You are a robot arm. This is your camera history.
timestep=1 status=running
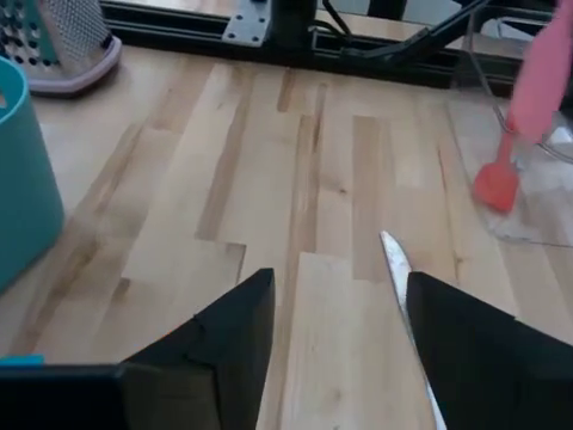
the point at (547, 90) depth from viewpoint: 29.3 cm
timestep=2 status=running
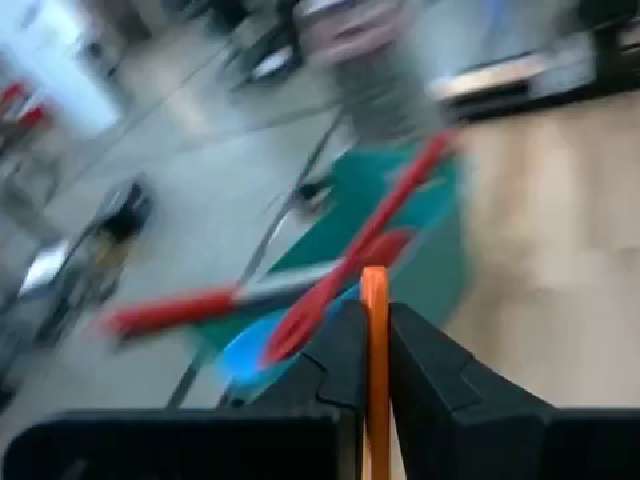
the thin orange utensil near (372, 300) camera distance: 10.1 cm
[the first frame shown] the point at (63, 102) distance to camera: 41.6 cm
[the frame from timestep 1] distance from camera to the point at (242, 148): 39.2 cm
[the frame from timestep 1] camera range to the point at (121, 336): 26.5 cm
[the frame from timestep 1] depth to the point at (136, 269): 29.8 cm
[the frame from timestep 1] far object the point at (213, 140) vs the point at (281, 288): the point at (213, 140)
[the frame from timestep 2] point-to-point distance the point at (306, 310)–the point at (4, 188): 320.5 cm
